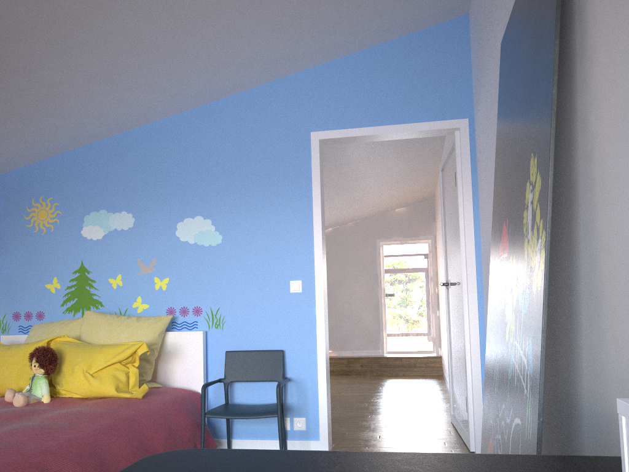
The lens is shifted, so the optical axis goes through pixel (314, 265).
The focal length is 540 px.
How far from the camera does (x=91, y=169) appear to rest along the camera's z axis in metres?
3.98

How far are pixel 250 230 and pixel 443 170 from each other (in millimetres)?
1662

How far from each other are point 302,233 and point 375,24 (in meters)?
1.39

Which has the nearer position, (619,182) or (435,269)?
(619,182)

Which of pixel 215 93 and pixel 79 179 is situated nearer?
pixel 215 93

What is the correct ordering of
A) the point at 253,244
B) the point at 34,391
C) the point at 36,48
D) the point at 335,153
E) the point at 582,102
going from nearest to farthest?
the point at 582,102 → the point at 36,48 → the point at 34,391 → the point at 253,244 → the point at 335,153

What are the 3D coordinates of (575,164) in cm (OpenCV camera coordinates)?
(68, -26, 141)

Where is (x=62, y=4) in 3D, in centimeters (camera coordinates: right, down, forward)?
(-116, -120, 249)

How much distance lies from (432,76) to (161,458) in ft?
10.9

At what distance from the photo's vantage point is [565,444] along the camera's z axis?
1.62m

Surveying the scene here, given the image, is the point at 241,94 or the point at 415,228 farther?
the point at 415,228

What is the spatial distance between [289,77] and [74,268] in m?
2.06

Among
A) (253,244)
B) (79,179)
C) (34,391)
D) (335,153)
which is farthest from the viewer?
(335,153)

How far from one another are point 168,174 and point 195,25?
121cm

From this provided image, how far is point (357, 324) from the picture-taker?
33.0 feet

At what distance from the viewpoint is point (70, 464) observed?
2186mm

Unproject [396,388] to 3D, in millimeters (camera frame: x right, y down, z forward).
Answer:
(1181, 1767, 7834)

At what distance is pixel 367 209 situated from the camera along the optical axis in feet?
30.4

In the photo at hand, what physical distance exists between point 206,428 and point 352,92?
2390 millimetres

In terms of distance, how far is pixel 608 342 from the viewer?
1222 millimetres

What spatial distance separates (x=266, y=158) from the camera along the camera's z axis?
3.74 metres

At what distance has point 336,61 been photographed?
145 inches

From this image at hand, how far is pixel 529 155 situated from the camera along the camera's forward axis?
1.50 metres
